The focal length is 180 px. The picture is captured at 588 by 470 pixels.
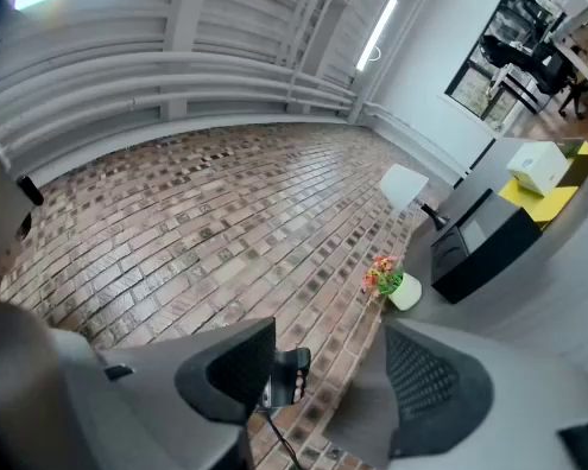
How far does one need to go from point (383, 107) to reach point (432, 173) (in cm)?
161.4

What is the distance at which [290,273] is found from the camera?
649 millimetres

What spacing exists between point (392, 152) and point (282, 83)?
1.980 metres

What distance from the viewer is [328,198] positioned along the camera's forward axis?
40.30 inches

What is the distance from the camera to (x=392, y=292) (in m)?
0.502

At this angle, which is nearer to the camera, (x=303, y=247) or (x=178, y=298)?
(x=178, y=298)

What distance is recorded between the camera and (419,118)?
7.990 ft

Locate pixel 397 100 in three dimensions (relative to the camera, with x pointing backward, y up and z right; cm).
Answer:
(-253.5, 260.8, 186.6)

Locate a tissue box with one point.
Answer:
[543,166]

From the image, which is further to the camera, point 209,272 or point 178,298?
point 209,272

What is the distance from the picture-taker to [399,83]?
7.691 feet

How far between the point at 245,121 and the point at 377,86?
261.5cm

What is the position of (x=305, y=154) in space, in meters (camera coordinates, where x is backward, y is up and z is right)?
(-1.340, 0.635, 0.081)

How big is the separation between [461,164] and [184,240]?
3.984m

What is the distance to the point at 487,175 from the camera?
456mm

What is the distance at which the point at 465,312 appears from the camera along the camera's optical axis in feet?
0.820

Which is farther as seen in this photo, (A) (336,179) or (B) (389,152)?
(B) (389,152)

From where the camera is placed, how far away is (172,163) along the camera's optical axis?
2.861 feet
